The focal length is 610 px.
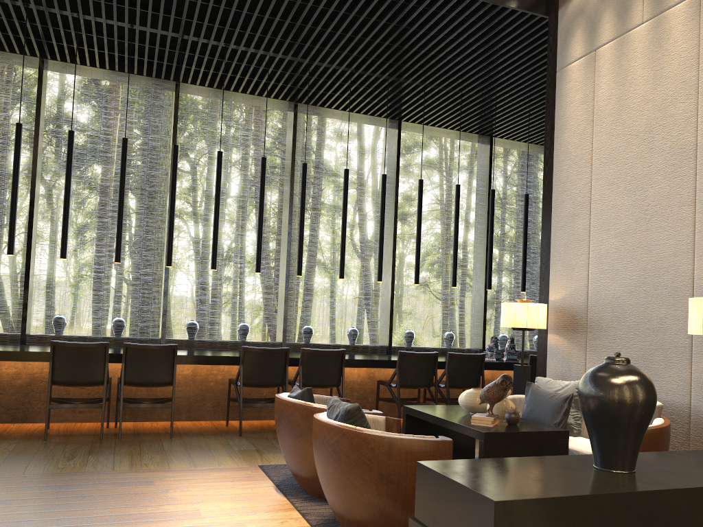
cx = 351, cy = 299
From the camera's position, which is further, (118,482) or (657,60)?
(657,60)

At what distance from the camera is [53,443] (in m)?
4.92

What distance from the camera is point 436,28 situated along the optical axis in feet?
19.0

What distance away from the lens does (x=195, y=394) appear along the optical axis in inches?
247

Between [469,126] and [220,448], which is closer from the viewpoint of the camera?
[220,448]

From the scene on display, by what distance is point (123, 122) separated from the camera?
7275mm

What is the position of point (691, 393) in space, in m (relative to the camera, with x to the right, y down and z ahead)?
(2.19, 0.61, 3.92)

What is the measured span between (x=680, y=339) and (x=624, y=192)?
47.1 inches

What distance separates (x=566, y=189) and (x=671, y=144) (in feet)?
3.48

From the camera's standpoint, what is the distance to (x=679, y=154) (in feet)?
13.5

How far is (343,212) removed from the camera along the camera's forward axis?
6.91 m

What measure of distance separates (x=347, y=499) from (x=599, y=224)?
3.12m

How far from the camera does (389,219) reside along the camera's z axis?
8.56 metres

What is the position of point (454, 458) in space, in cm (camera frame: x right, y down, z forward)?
(75, 115, 439)

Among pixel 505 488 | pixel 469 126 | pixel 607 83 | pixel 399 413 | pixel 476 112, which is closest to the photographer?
pixel 505 488

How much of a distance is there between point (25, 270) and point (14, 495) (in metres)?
3.99

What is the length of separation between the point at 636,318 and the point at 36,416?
209 inches

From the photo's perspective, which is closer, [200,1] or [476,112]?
[200,1]

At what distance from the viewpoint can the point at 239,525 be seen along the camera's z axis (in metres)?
3.18

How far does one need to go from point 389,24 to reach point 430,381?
358 cm

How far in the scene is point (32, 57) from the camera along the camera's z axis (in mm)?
6882

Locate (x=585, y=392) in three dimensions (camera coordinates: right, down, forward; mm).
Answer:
(981, 391, 2543)

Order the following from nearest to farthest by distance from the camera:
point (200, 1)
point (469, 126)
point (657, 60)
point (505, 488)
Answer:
point (505, 488) → point (657, 60) → point (200, 1) → point (469, 126)
